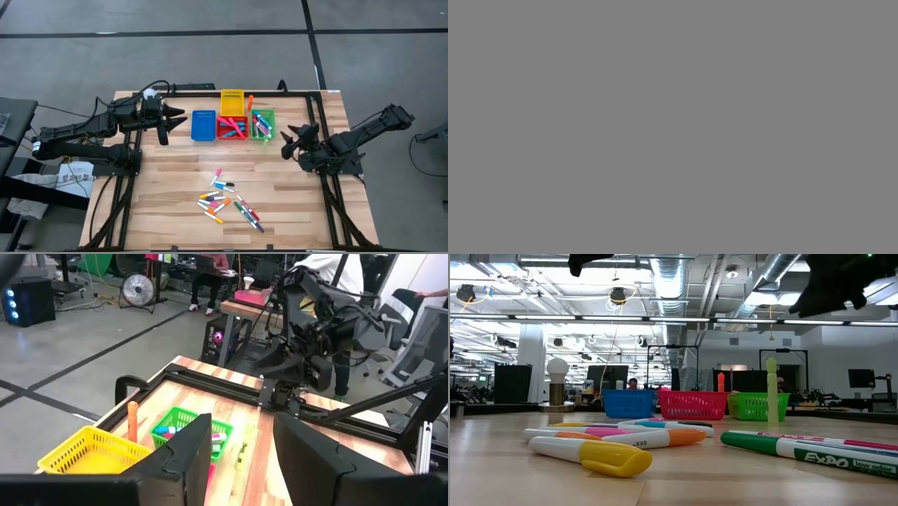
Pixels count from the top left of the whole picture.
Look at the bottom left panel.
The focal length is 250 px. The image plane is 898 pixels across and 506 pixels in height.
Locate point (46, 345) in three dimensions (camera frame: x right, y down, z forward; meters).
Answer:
(-1.872, -0.366, 2.599)

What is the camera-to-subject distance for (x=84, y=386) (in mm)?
2090

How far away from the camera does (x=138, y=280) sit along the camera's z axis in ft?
12.548

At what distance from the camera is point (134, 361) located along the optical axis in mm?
2605

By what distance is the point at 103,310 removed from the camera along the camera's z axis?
3862 millimetres

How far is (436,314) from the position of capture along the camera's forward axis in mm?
1827

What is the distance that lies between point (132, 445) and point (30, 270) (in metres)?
3.722

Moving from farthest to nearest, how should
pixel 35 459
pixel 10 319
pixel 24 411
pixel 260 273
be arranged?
pixel 260 273 > pixel 10 319 > pixel 24 411 > pixel 35 459

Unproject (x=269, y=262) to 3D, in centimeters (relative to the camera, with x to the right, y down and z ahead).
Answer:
(74.6, -189.2, 403.3)

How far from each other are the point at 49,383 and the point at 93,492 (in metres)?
2.457

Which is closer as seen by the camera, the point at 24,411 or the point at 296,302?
the point at 296,302

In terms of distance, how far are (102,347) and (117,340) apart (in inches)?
10.48

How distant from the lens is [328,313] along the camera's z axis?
50.1 centimetres

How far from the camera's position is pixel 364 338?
0.432 metres

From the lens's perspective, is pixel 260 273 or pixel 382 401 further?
pixel 260 273

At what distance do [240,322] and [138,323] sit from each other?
5.526 ft

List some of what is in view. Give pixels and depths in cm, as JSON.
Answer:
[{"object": "floor fan", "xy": [136, 290], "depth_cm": 387.3}]

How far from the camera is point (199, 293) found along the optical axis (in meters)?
4.814
